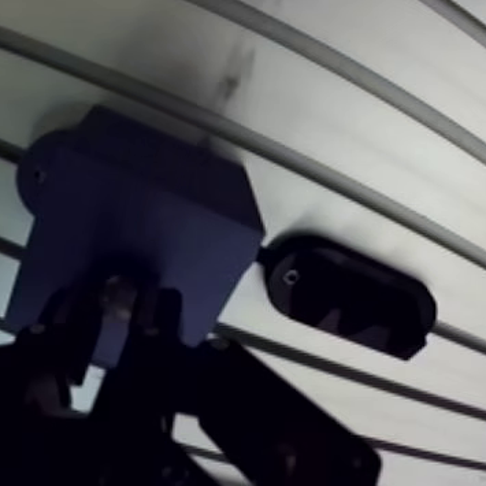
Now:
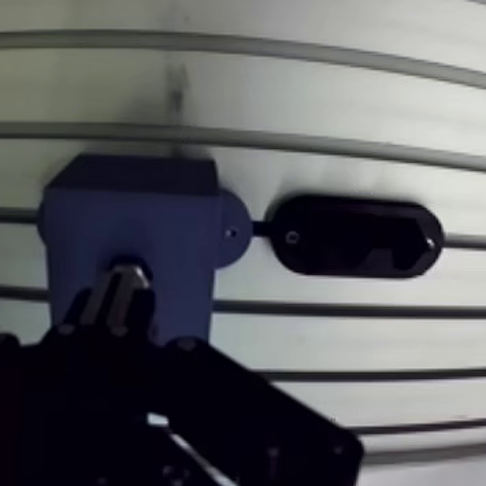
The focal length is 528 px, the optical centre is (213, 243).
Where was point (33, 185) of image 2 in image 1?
[27, 120]
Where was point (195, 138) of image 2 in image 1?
[231, 135]
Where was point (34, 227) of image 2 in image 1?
[14, 167]
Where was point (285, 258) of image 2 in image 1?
[274, 294]
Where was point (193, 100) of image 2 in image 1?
[247, 94]
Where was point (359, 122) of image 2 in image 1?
[405, 184]
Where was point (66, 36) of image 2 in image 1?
out of view
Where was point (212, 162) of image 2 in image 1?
[243, 169]
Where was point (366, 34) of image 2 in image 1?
[451, 99]
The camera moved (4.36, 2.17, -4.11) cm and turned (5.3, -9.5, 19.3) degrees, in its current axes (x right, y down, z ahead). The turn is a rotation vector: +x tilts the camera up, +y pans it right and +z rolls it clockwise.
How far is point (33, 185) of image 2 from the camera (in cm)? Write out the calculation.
In image 1: (27, 120)
Lens distortion: too large to triangulate
Depth ~ 28.3 cm
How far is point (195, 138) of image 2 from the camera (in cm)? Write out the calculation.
In image 1: (231, 135)
Lens distortion: small
Corrected for the turn = (231, 135) rotated by (-5.3, 9.5, -19.3) degrees = (288, 169)
Disparity in x = 288 - 195 = 93 px
Pixels from centre = 288 - 213 = 75 px
Depth = (focal length * move right - pixels from centre * move ahead) / disparity = (528 * 4.36 - 75 * (-4.11)) / 93 = (2302.08 - (-308.25)) / 93 = 2610.33 / 93 = 28.1 cm
